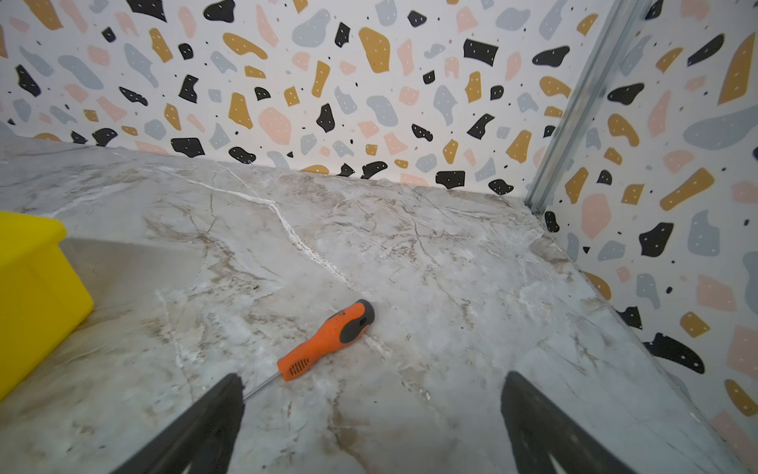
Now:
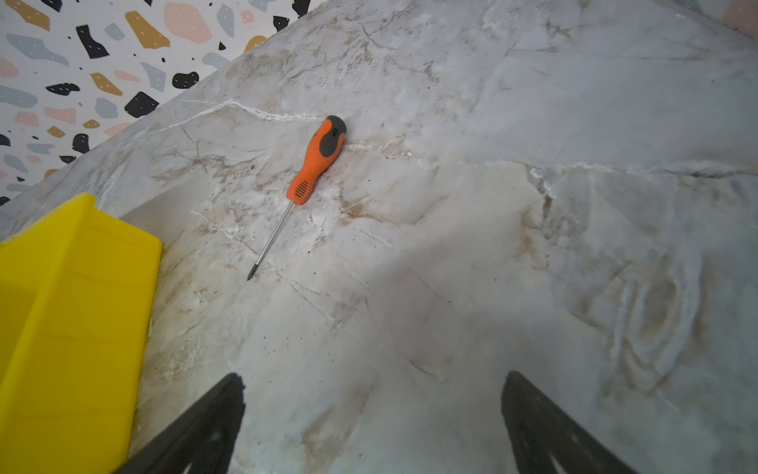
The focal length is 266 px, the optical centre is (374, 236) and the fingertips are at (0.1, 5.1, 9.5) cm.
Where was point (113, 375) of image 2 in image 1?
out of view
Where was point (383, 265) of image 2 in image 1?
out of view
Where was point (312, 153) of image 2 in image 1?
[330, 330]
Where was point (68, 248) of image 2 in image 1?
out of view
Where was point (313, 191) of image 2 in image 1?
[307, 371]
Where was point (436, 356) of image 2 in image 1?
out of view
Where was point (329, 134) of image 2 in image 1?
[357, 320]
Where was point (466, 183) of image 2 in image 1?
out of view
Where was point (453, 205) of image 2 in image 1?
out of view
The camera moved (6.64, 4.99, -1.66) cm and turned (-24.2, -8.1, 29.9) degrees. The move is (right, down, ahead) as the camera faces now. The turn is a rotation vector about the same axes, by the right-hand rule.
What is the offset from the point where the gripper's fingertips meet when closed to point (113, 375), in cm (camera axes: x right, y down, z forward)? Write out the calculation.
Match in image 1: out of view, so can't triangulate
Depth by eye ≈ 20.3 cm
Right of the camera ≈ -20.0 cm
Down from the camera ≈ 9.9 cm
From the fingertips = (right, down, depth) - fingertips = (-20.0, 9.9, 20.3) - (0.1, 5.1, 9.5) = (-20.1, 4.8, 10.8) cm
Between the fingers? no
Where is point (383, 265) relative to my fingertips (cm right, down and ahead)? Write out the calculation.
Match in image 1: out of view, so can't triangulate
Depth by eye ≈ 19.0 cm
Right of the camera ≈ 0.7 cm
Down from the camera ≈ 1.9 cm
From the fingertips = (right, down, depth) - fingertips = (0.7, 1.9, 19.0) - (0.1, 5.1, 9.5) = (0.6, -3.2, 9.5) cm
Between the fingers? no
